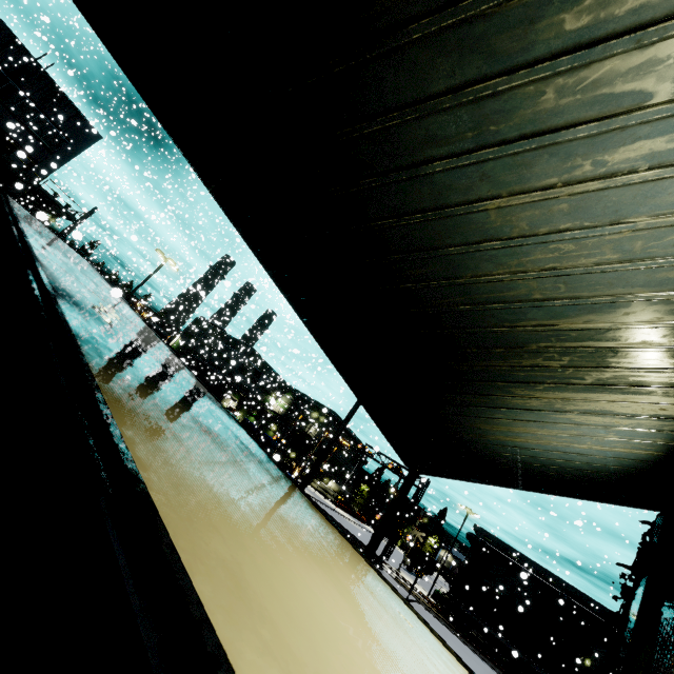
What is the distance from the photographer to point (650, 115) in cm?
234

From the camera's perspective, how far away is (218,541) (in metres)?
1.22

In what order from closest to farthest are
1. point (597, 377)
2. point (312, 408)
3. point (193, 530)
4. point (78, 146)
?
point (193, 530) → point (597, 377) → point (78, 146) → point (312, 408)

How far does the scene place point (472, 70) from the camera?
93.7 inches

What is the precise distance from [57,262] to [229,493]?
15.7 ft

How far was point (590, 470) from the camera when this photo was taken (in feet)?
24.4

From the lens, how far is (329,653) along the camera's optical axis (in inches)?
44.6

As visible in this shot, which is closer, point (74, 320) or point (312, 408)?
point (74, 320)

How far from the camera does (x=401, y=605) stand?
2.62 metres

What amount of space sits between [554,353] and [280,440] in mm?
40187

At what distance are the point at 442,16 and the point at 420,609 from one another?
35089 mm

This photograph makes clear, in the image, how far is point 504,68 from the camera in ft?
7.65

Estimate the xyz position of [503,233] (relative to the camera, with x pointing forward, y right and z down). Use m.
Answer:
(3.34, 1.65, -1.03)

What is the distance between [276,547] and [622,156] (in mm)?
3569

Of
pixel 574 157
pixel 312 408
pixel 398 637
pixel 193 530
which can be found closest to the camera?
pixel 193 530

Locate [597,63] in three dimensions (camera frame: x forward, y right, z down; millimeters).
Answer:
(2195, 1698, -1780)

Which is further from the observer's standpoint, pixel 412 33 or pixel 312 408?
pixel 312 408

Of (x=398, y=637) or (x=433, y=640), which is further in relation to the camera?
(x=433, y=640)

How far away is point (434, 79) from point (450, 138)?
1.46ft

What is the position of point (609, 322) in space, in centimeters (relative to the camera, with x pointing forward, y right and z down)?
(392, 317, -17)

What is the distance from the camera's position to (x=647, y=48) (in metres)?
2.09

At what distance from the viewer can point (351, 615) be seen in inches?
62.8

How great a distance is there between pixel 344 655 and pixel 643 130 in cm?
361
